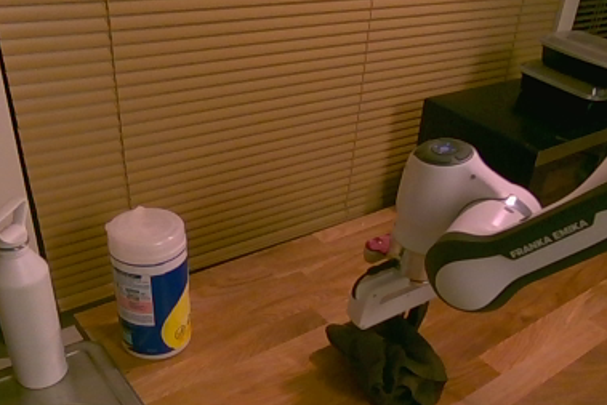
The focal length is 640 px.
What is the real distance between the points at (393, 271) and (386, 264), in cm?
2.0
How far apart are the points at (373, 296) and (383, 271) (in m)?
0.04
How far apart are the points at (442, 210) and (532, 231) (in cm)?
14.5
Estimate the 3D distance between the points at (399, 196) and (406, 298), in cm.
16.2
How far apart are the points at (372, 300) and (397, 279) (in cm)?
4.3
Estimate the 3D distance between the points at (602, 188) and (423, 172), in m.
0.21
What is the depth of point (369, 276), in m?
0.81
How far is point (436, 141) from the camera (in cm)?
75.8
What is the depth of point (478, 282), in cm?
66.9
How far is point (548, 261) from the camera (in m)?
0.63
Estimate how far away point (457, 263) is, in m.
0.67
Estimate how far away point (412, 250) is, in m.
0.80
